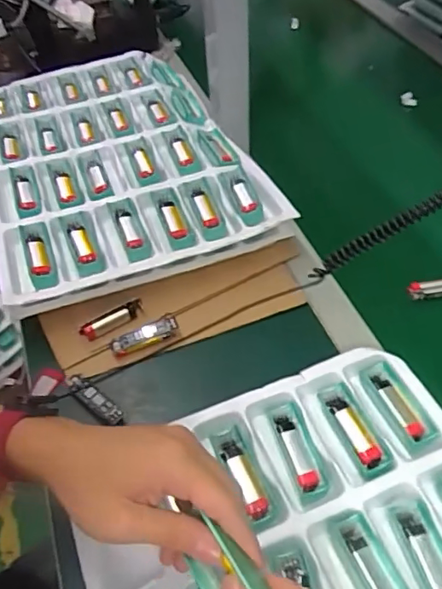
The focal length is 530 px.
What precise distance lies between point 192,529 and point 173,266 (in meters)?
0.315

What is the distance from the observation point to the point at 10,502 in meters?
1.128

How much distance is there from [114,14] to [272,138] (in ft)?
2.968

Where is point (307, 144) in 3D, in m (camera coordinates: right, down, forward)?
(0.276, -0.479, 1.685)

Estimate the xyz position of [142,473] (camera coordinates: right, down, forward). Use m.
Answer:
(-0.044, 0.101, 0.303)

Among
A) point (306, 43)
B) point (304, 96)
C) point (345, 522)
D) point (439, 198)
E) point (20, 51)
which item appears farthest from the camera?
point (304, 96)

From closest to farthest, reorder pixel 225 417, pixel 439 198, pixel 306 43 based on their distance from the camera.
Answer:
pixel 439 198 → pixel 225 417 → pixel 306 43

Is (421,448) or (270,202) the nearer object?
(421,448)

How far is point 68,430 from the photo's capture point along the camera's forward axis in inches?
13.39

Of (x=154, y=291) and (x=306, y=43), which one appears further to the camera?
(x=306, y=43)

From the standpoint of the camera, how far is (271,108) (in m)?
1.670

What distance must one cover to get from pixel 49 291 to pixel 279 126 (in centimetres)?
134.4

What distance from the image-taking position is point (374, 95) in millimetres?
1454

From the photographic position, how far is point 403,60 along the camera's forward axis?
1.227 meters

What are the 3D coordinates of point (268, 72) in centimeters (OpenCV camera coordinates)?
(14.3, -67.2, 159.0)

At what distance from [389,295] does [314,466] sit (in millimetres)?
719

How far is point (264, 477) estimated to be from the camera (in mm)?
438

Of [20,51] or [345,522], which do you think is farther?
[20,51]

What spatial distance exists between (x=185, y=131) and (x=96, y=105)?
145mm

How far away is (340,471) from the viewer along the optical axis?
1.439 feet

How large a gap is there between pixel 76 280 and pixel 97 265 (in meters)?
0.029

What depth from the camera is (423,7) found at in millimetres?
959

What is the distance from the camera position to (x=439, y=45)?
0.962m
